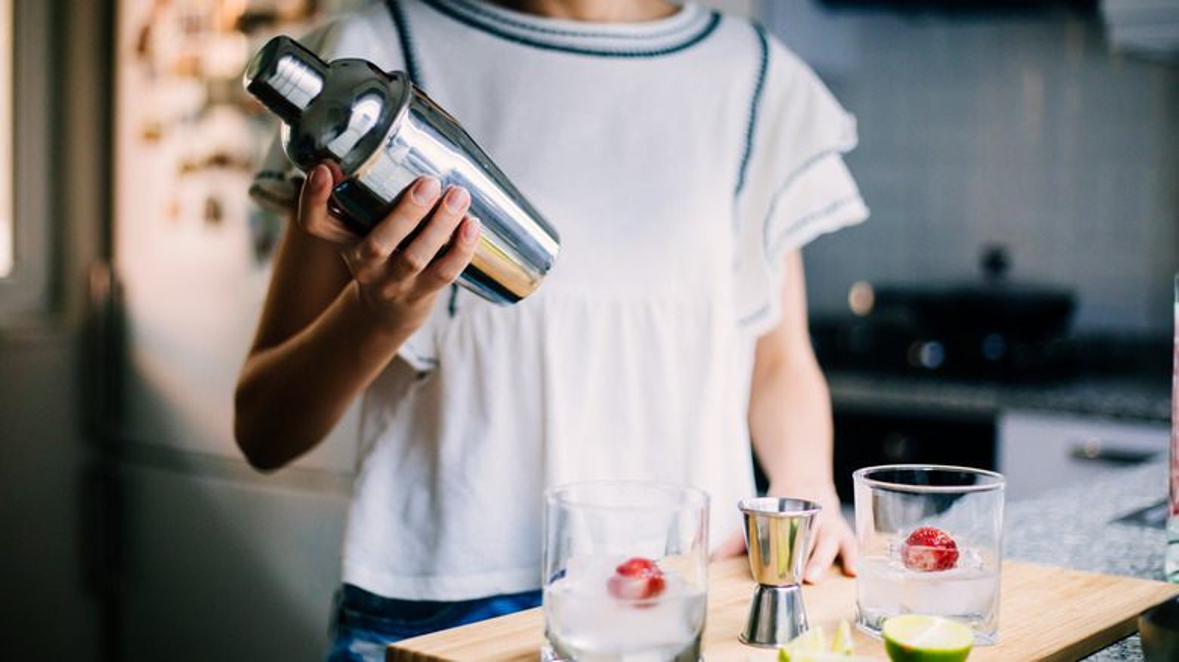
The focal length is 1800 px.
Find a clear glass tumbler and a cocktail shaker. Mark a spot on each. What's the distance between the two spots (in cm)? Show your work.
Clear glass tumbler: pixel (928, 544), depth ~ 100.3 cm
Cocktail shaker: pixel (396, 157), depth ~ 99.6 cm
Difference across the image ~ 36.6 cm
Depth difference = 100.3 - 99.6 = 0.7 cm
Straight-line distance = sqrt(difference across the image**2 + depth difference**2) = sqrt(36.6**2 + 0.7**2) = 36.6 cm
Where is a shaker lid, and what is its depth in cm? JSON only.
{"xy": [284, 77], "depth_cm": 95.4}
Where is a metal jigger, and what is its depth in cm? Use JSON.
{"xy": [777, 567], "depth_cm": 100.3}
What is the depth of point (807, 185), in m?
1.42
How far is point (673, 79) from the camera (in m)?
1.38
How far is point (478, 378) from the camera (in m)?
1.30
